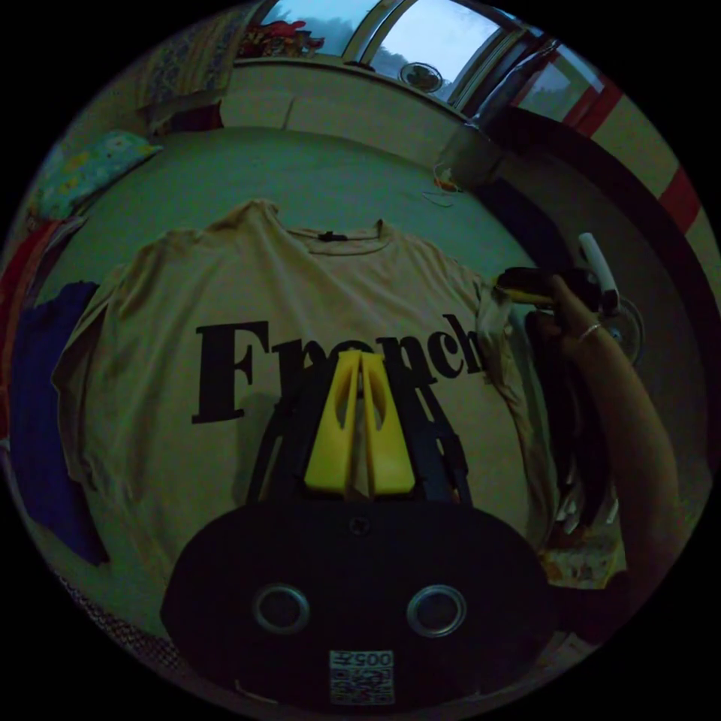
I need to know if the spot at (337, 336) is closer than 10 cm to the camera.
no

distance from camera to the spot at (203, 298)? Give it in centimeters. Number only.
22

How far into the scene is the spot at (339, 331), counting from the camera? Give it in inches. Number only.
11

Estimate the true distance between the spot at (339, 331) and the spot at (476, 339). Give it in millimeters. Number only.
268

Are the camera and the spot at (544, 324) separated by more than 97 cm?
no

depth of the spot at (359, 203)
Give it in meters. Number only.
0.45

